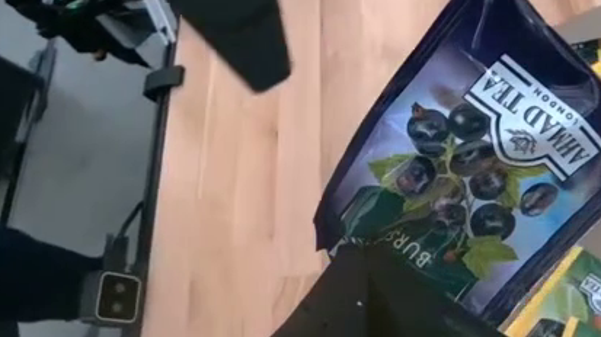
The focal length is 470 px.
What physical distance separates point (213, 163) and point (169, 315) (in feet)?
0.507

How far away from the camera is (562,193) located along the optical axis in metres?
0.106

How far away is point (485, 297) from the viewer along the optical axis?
11.1cm

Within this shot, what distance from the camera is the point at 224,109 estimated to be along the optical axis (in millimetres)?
506

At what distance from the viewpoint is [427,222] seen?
11.1cm

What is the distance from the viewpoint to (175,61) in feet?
1.894

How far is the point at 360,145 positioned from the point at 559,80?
1.81 inches

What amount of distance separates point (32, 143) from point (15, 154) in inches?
3.91

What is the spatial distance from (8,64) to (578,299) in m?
2.607

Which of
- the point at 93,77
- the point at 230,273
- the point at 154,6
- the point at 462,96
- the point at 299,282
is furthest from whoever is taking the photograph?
the point at 93,77

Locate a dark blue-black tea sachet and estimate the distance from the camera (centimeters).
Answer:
(485,145), 10.6 centimeters

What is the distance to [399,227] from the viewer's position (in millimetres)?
112

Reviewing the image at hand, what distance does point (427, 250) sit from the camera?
0.111 m

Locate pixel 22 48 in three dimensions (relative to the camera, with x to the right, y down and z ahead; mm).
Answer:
(-1535, -662, 2678)

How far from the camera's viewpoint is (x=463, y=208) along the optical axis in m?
0.110

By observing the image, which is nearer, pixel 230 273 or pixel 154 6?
pixel 230 273

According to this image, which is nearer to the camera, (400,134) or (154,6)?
(400,134)

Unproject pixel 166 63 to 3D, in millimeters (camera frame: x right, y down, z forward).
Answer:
(-162, -127, 583)
